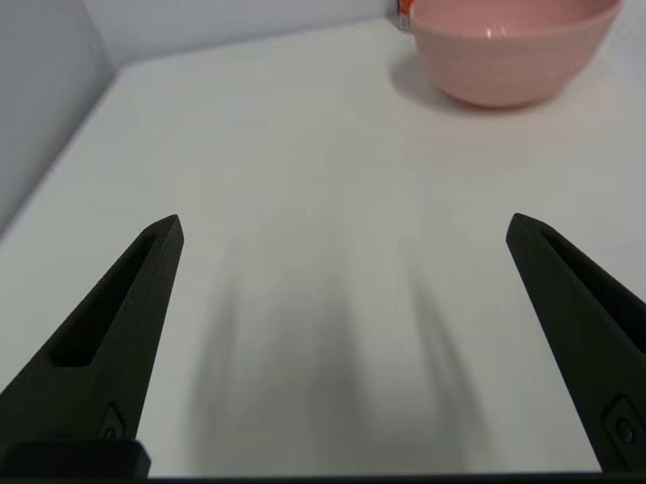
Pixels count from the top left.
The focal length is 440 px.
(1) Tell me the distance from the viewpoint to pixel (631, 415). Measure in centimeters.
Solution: approximately 7.4 cm
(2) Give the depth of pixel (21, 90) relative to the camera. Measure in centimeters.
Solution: approximately 39.8 cm
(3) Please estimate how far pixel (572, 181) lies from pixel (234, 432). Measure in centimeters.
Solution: approximately 25.1 cm
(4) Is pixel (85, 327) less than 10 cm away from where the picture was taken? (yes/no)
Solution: yes
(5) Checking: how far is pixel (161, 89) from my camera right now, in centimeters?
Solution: approximately 50.3 cm
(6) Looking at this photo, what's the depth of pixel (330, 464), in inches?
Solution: approximately 6.9 in
